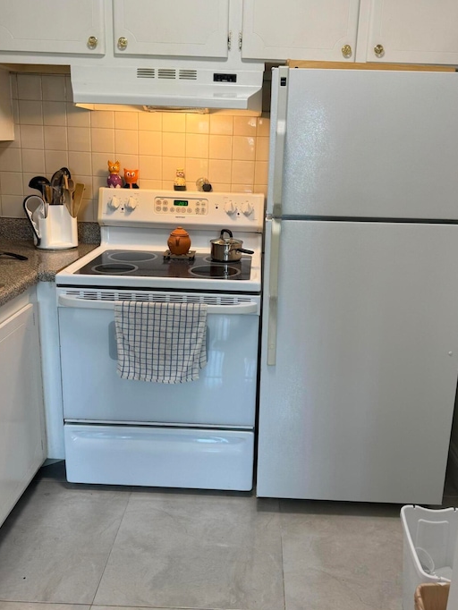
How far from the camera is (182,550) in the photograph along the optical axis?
2008 mm

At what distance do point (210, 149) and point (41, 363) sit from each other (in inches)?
47.9

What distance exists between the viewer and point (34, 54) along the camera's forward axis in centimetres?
219

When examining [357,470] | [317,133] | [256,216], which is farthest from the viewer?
[256,216]

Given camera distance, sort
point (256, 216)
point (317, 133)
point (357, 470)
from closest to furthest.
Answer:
1. point (317, 133)
2. point (357, 470)
3. point (256, 216)

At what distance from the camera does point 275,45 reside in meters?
2.10

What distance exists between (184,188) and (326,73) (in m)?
1.01

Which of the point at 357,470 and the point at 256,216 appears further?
the point at 256,216

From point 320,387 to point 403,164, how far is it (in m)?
0.85

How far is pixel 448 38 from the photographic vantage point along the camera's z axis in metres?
2.04

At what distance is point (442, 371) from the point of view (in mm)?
2002

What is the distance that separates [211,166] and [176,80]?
0.50m

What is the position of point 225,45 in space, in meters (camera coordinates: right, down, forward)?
(-0.01, -1.02, 2.12)

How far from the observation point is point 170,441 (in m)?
2.23

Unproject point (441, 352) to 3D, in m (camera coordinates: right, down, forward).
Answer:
(0.77, 0.17, 1.98)

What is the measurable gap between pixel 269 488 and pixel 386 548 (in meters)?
0.48

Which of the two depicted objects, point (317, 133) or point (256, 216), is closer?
point (317, 133)

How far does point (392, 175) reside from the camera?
181 cm

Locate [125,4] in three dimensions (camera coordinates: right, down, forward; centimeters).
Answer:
(-40, -117, 210)

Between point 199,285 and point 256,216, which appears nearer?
point 199,285

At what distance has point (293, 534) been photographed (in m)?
2.10

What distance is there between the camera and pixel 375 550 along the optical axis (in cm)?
202

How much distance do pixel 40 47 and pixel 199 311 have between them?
1228 mm
